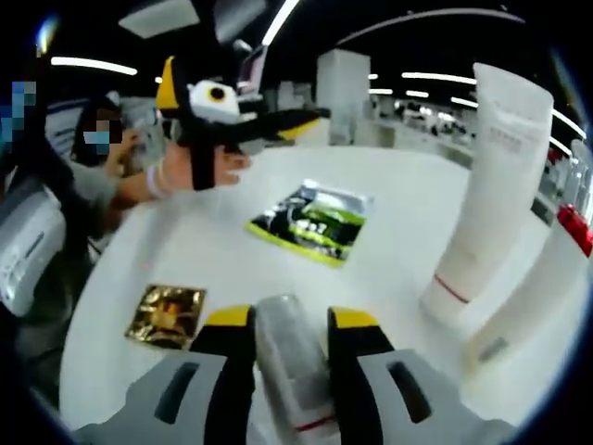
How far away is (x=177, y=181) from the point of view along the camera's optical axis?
0.238 meters

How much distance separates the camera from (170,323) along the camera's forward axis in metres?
0.119

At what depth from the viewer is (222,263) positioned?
0.182 m

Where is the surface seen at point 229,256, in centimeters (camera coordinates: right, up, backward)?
(-6.6, -3.5, -19.2)

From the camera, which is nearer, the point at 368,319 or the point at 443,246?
the point at 368,319

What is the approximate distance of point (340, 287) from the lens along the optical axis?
160mm

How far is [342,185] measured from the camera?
34.7 centimetres

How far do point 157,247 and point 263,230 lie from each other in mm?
136

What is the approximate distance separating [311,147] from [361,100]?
4.297 meters

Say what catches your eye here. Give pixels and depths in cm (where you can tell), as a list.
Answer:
- tall white tube (488, 185)
- white bottle (548, 287)
- white table (232, 249): 20.1 cm
- gold sachet (166, 315): 12.3 cm
- pale grey tube (295, 371): 6.8 cm
- seated person (93, 177)

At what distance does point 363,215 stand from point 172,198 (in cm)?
32.1

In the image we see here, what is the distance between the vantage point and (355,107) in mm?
3802

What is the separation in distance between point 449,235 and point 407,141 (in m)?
2.855

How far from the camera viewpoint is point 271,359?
2.91 inches

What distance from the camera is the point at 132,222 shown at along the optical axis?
242mm

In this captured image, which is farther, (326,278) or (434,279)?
(326,278)

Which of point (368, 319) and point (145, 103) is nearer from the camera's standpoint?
point (368, 319)

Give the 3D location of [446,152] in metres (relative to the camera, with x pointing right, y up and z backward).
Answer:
(2.012, 0.915, -1.902)
